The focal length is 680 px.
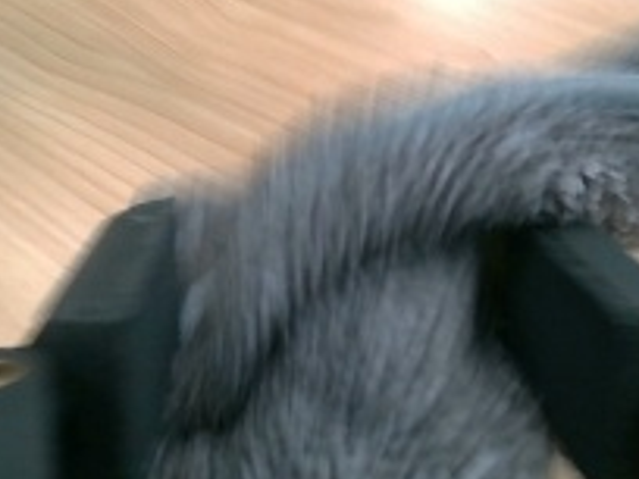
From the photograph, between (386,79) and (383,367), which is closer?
(383,367)

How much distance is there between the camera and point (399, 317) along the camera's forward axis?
100 mm

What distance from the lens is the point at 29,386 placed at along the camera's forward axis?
0.211 feet

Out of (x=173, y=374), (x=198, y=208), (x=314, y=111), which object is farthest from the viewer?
(x=314, y=111)

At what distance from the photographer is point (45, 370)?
0.222 ft

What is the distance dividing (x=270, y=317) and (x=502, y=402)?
35mm

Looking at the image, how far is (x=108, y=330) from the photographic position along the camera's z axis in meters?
0.07

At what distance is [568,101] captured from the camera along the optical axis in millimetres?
108

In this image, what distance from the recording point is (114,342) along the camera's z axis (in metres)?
0.07

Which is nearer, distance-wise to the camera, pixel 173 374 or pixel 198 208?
pixel 173 374

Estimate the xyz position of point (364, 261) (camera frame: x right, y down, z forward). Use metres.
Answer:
(0.007, 0.003, 0.103)

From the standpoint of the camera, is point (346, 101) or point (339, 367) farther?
point (346, 101)

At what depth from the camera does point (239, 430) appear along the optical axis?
9.7cm

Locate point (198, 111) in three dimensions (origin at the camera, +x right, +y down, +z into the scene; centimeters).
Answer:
(-4.1, -4.3, 22.5)

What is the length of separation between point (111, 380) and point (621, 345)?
5.4 cm

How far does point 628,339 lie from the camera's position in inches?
2.86

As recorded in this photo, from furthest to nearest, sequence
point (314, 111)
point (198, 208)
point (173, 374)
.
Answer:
point (314, 111), point (198, 208), point (173, 374)

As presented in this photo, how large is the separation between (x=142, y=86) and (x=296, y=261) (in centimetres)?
15.5

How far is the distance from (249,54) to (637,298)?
0.649 ft

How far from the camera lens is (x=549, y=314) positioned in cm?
8.9

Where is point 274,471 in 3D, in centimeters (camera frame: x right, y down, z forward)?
(-0.6, 3.2, 9.4)

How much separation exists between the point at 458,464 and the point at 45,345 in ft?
0.19

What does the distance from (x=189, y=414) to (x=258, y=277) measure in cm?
2.2
